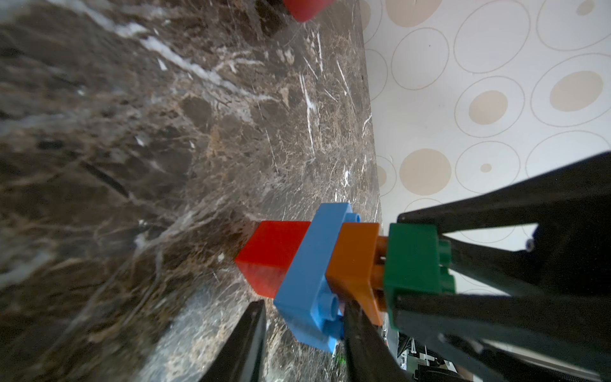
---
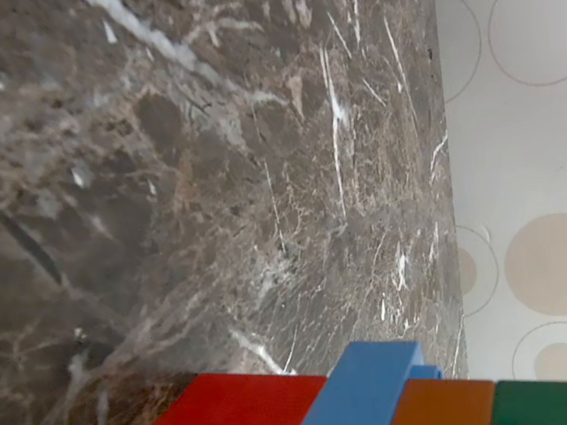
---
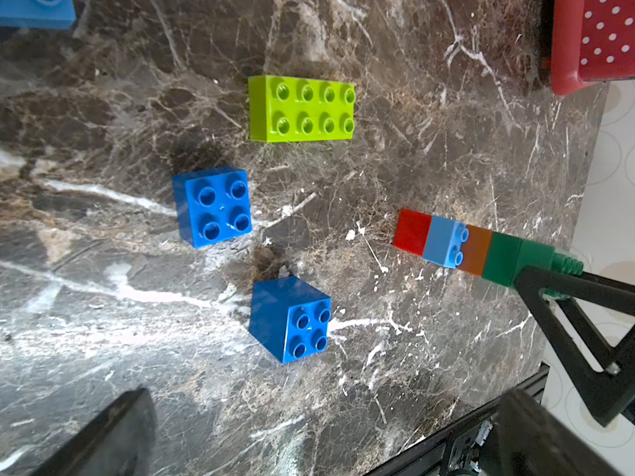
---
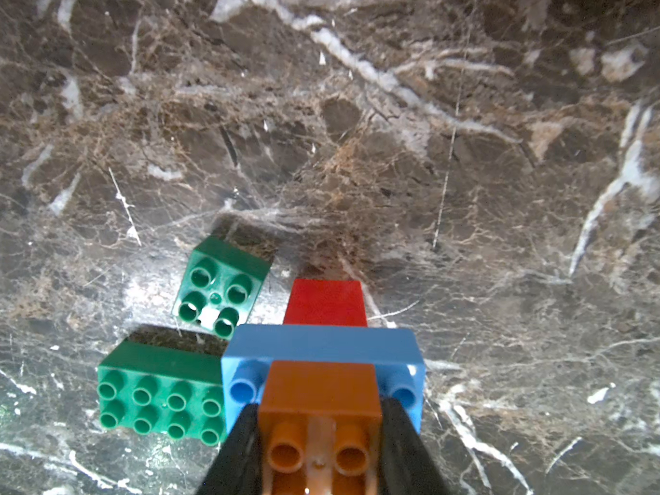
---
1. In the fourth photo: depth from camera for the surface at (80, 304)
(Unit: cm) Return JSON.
{"value_cm": 16.3}
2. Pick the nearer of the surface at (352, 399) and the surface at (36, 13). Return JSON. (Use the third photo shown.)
{"value": "surface at (36, 13)"}
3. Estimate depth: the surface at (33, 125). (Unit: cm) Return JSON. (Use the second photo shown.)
{"value_cm": 10.6}
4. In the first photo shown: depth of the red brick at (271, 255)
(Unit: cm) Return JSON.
{"value_cm": 11.6}
